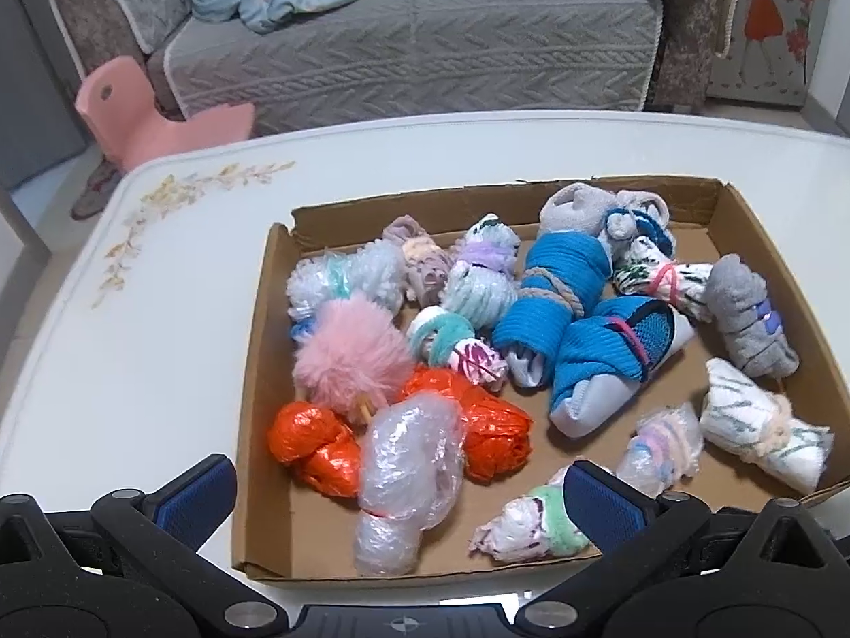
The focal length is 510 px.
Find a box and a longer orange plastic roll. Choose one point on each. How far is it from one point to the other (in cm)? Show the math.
Box: at (289, 533), depth ~ 24.7 cm
Longer orange plastic roll: at (497, 428), depth ~ 23.4 cm
Difference across the image ~ 12.0 cm
Depth difference = 24.7 - 23.4 = 1.3 cm
Straight-line distance = sqrt(difference across the image**2 + depth difference**2) = sqrt(12.0**2 + 1.3**2) = 12.1 cm
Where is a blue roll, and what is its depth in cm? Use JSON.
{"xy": [565, 275], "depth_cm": 26.8}
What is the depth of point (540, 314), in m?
0.265
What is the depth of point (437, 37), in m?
0.946
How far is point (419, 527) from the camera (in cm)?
21.6
